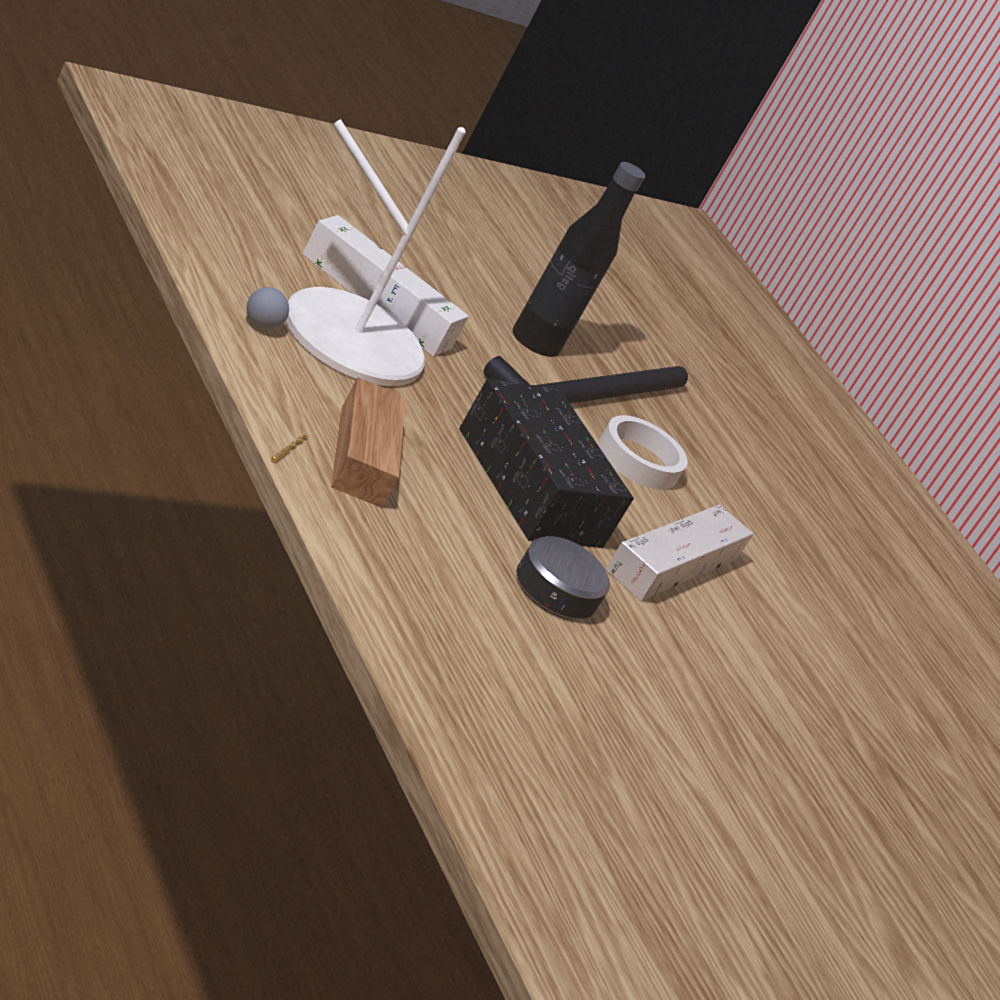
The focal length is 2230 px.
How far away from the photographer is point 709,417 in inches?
100.18

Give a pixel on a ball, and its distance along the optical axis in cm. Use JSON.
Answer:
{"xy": [267, 308], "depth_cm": 220.2}

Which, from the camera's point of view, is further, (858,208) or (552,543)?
(858,208)

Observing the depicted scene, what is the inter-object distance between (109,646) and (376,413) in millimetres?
1216

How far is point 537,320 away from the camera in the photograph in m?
2.454

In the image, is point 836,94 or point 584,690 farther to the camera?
point 836,94

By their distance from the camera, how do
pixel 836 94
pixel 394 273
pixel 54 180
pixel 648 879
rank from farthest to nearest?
pixel 54 180
pixel 836 94
pixel 394 273
pixel 648 879

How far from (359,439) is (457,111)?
3.484 meters

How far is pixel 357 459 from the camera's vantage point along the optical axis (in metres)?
2.042

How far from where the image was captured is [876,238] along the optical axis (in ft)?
9.105

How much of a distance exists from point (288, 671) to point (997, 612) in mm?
1245

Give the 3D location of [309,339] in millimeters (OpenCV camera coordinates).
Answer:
(-191, -161, 2232)

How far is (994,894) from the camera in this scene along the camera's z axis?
2030mm

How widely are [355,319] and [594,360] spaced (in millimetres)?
337

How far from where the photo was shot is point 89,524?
3426 millimetres

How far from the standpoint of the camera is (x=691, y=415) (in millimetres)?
2527

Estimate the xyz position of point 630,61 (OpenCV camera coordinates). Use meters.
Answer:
(0.247, -0.831, 4.220)

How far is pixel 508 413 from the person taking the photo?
7.176 feet
